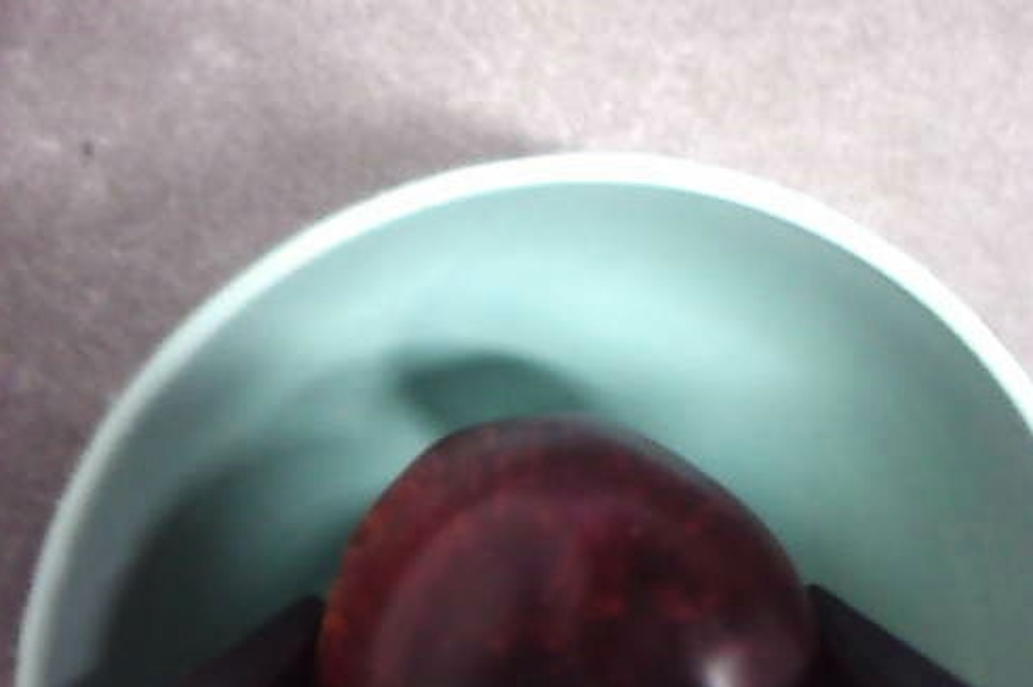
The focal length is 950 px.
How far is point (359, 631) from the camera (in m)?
0.107
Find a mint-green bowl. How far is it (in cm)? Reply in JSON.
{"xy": [684, 302], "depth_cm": 13.6}
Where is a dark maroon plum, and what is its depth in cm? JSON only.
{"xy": [572, 639], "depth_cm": 10.1}
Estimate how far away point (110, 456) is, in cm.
10.1
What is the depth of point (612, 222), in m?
0.118
